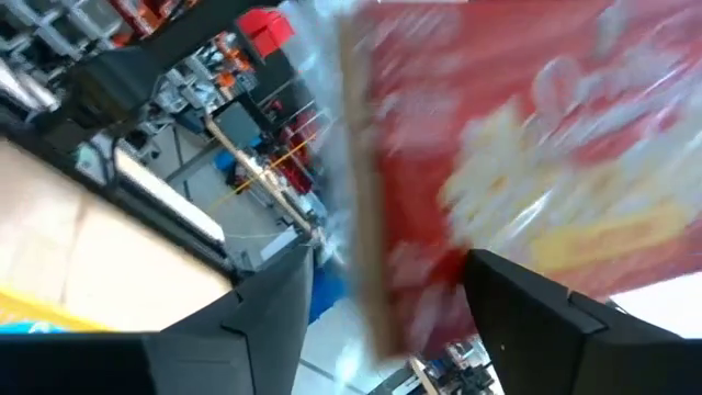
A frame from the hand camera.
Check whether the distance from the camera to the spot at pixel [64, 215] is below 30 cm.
No
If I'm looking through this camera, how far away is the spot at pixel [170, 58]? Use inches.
16.9 in
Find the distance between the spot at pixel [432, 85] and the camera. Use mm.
96 mm
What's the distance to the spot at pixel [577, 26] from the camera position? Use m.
0.100 m
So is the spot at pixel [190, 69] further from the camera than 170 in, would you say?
No
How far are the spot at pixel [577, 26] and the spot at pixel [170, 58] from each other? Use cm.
45.5 cm
